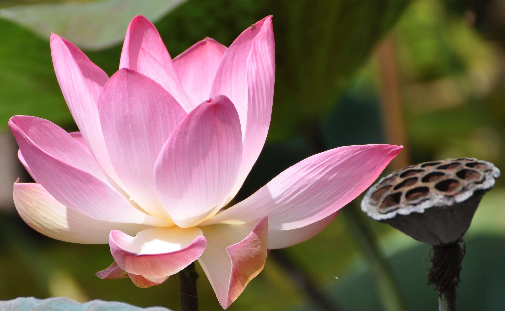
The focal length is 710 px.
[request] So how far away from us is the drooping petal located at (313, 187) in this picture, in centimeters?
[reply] 40.5
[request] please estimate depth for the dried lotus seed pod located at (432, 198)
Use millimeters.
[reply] 343
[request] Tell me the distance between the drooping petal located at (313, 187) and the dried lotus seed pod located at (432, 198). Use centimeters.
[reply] 8.2
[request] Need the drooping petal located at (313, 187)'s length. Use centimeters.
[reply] 12.2
